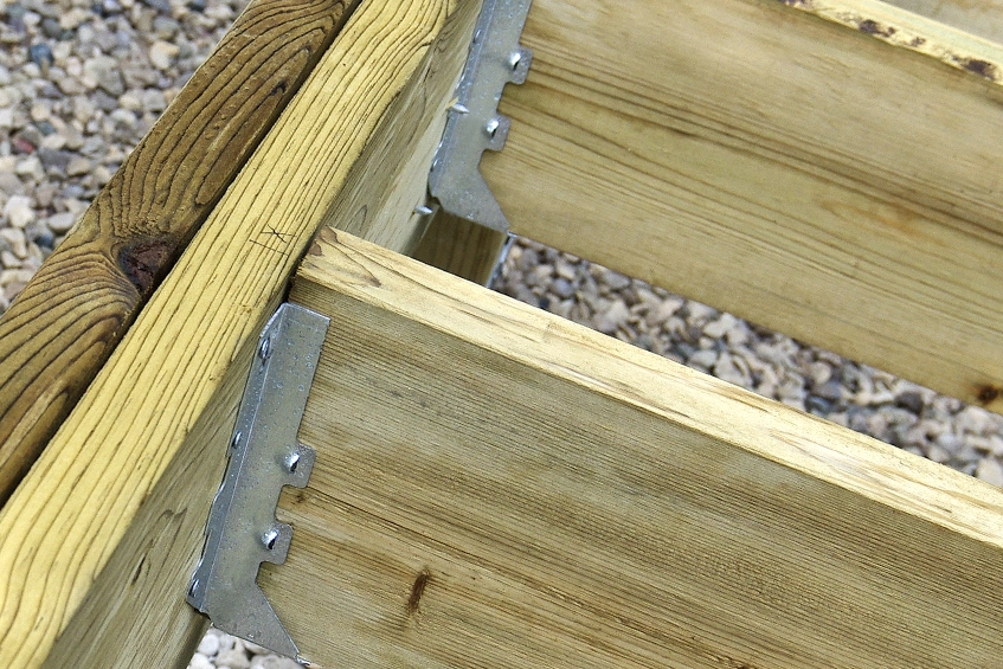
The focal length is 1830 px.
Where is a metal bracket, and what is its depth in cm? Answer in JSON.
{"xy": [262, 482], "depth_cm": 74.3}
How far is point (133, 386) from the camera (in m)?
0.68
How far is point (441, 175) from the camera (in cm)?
91.2
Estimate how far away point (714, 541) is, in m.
0.70
